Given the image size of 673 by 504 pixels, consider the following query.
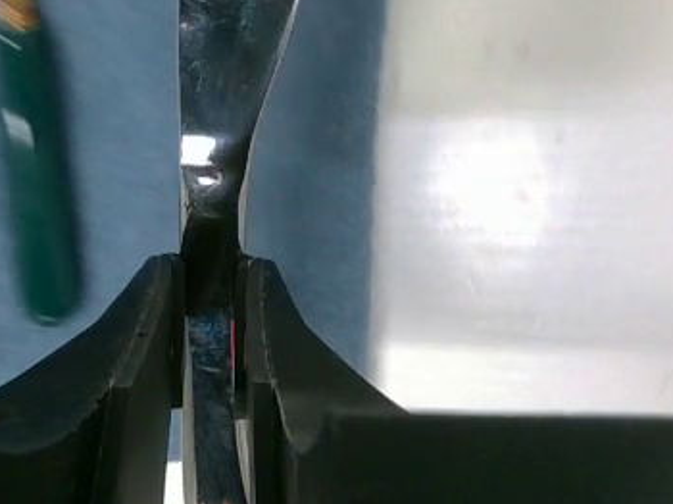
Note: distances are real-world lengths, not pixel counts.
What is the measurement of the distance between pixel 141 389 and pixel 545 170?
0.427ft

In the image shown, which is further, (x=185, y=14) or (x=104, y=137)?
(x=104, y=137)

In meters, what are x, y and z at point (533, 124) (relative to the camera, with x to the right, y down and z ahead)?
(0.046, -0.031, 0.184)

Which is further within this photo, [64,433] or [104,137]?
[104,137]

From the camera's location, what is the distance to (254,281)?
12.9cm

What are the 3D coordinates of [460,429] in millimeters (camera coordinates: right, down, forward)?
(5, 8, 35)

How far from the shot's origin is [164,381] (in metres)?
0.11

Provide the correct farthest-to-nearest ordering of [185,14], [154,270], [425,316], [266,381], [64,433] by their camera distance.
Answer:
1. [425,316]
2. [154,270]
3. [185,14]
4. [266,381]
5. [64,433]

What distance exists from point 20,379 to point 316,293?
11.8 cm

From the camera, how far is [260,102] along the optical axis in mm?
122

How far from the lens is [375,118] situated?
0.591ft

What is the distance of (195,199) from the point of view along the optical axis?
131 millimetres

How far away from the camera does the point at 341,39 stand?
169 mm

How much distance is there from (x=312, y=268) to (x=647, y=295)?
8.8 centimetres

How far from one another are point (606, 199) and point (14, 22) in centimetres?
14.9

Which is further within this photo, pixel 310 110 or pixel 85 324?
pixel 85 324

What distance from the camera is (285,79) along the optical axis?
0.17 m

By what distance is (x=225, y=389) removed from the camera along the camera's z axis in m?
0.15

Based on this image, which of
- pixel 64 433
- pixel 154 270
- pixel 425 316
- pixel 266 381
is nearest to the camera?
pixel 64 433

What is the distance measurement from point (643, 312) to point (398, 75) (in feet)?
0.31

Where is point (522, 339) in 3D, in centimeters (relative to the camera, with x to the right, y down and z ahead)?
(5.0, 2.3, 21.6)

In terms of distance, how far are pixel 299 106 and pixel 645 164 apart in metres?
0.09

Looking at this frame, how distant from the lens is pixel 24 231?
0.19m
